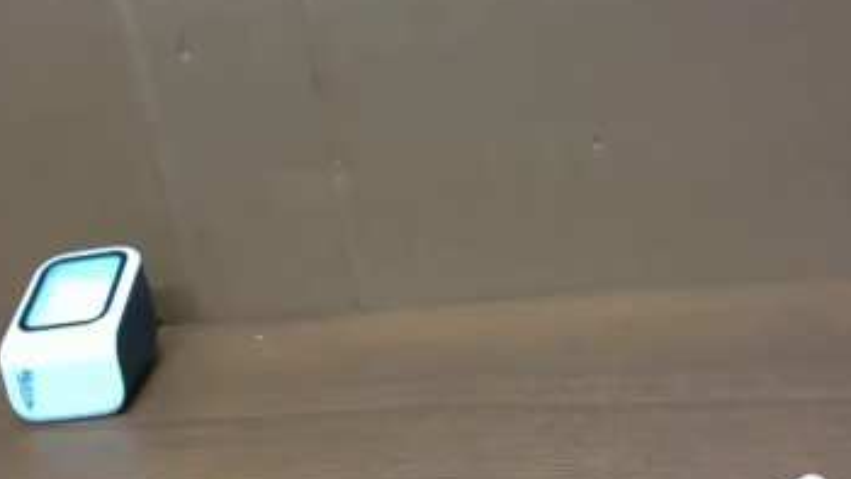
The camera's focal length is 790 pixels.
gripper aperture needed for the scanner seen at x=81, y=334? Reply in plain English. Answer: Roughly 11.6 centimeters.
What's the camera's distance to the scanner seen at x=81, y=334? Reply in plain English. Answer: It's about 55.6 centimeters away.
